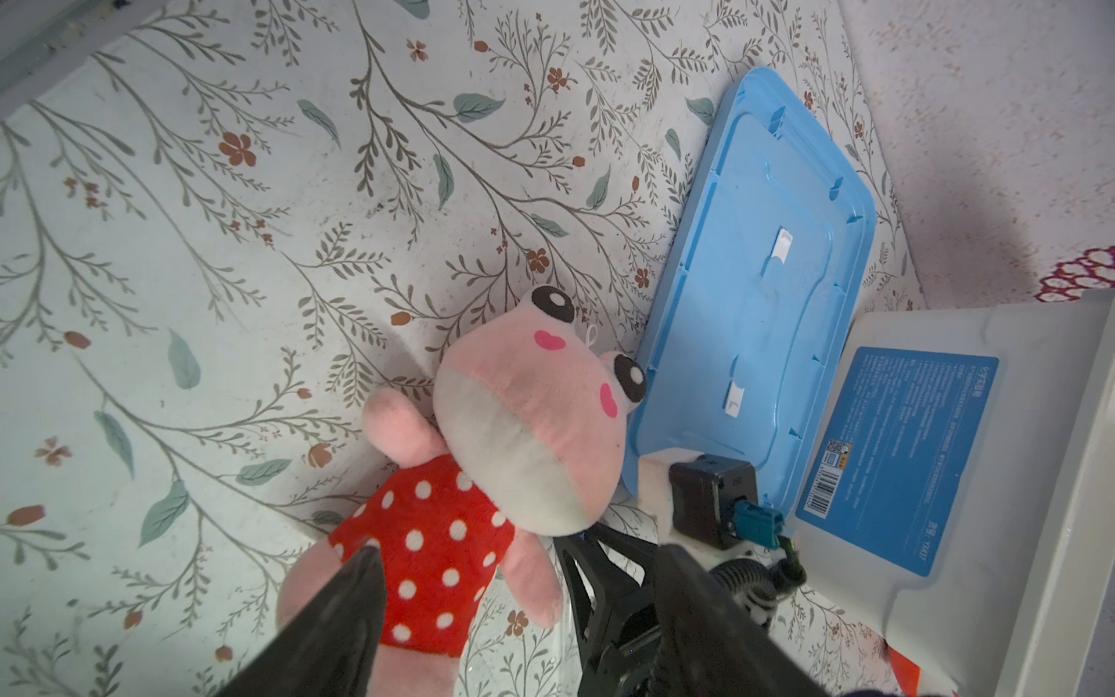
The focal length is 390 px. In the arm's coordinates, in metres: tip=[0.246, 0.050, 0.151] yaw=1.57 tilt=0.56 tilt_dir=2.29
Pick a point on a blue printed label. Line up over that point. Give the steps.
Blue printed label: at (893, 457)
Spot straight below the gripper: (426, 433)
Gap right in the picture: about 0.407 m
Gap up in the picture: about -0.073 m
Picture right, in the arm's axes = (cos(yaw), sin(yaw)) = (cos(1.57), sin(1.57)) = (0.001, 1.000)
Picture up, in the arm's axes = (-sin(yaw), cos(yaw)) = (-1.000, 0.001)
Move = gap right * picture right + gap up * picture up = 0.407 * (0.001, 1.000) + (-0.073) * (-1.000, 0.001) = (0.073, 0.407) m
Goal = tip + move = (0.246, 0.050) + (0.073, 0.407) = (0.319, 0.457) m
Distance to move = sqrt(0.073^2 + 0.407^2) = 0.413 m
Lined up to begin with (within 0.02 m)? 0.413 >= 0.02, so no
